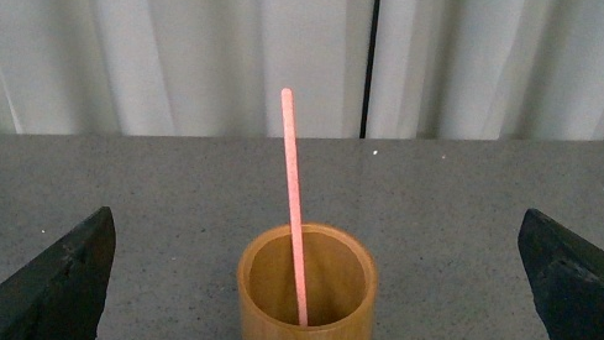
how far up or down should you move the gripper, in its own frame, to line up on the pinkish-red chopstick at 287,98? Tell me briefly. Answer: Go 0.076 meters down.
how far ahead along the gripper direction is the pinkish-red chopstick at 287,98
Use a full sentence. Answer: Projected onto the approach axis, the distance from the fingertips to the pinkish-red chopstick at 287,98 comes to 0.193 meters.
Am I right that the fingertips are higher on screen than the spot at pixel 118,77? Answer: No.
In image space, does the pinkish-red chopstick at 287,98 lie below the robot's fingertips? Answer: No.
